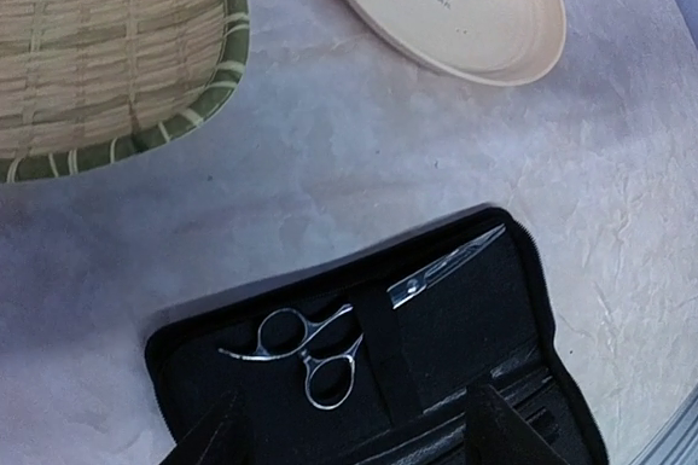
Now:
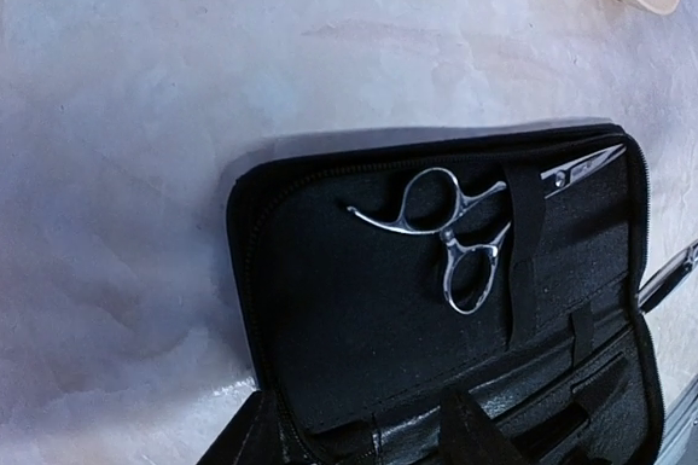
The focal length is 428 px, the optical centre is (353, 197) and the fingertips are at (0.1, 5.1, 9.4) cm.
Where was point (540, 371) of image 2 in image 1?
[440, 438]
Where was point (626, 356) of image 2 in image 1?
[550, 410]
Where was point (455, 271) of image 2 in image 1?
[313, 379]
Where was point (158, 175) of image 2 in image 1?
[103, 342]
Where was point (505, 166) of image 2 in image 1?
[349, 291]
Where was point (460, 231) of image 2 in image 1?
[318, 347]
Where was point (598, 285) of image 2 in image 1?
[496, 356]
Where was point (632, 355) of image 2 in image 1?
[559, 407]
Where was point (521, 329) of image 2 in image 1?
[400, 411]
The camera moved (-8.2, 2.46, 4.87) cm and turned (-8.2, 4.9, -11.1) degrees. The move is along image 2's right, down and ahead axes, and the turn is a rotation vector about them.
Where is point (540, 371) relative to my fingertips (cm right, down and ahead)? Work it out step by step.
Match in image 1: (440, 438)
Lens distortion: too large to triangulate
Depth ≈ 17.6 cm
Right of the camera ≈ 8.8 cm
Down from the camera ≈ 8.1 cm
Offset = (right, down, depth) - fingertips = (8.8, 8.1, 17.6) - (0.1, 5.1, 9.4) = (8.7, 3.0, 8.2) cm
Between the fingers? no
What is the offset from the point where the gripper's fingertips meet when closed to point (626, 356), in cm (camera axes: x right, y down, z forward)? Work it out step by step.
Match in image 1: (550, 410)
Lens distortion: too large to triangulate
Depth ≈ 20.5 cm
Right of the camera ≈ 16.1 cm
Down from the camera ≈ 9.4 cm
Offset = (right, down, depth) - fingertips = (16.1, 9.4, 20.5) - (0.1, 5.1, 9.4) = (16.0, 4.3, 11.1) cm
Between the fingers? no
